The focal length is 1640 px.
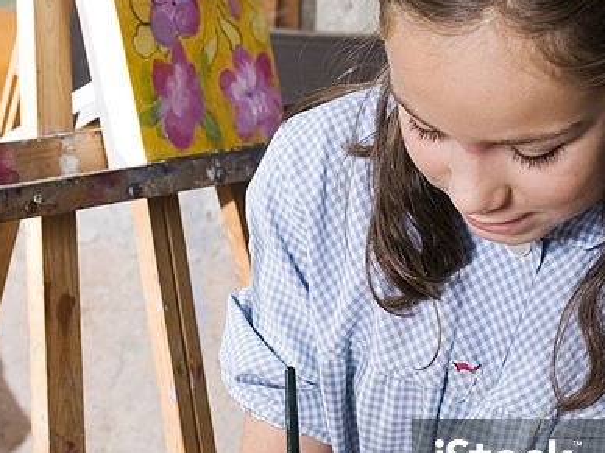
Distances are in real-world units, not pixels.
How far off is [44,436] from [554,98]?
97cm

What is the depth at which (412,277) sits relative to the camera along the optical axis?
53.6 inches

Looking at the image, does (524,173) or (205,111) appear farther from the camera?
(205,111)

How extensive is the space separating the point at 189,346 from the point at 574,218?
86 centimetres

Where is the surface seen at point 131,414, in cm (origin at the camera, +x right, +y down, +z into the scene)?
(-32, 35, 305)

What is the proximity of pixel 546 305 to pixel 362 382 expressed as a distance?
17cm

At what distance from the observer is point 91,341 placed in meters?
3.04

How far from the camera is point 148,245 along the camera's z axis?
81.0 inches

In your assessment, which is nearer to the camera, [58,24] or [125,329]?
[58,24]

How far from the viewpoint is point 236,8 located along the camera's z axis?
220 cm

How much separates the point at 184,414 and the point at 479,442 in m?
0.76

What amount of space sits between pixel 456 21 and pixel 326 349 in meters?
0.38

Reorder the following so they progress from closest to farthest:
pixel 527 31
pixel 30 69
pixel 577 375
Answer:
pixel 527 31 → pixel 577 375 → pixel 30 69

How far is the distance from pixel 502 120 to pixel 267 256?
1.20ft

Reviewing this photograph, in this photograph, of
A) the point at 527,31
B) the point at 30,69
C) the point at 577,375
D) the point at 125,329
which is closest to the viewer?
the point at 527,31

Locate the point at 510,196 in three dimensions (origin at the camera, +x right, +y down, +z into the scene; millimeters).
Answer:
(149, -21, 1180)

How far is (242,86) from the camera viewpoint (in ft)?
7.13

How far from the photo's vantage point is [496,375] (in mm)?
1388

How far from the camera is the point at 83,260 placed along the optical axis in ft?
9.89

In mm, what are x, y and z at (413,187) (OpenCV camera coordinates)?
(92, -32, 1356)

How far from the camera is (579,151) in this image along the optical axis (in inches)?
45.9

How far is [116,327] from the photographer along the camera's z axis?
3037 mm

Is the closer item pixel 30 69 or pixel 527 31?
pixel 527 31
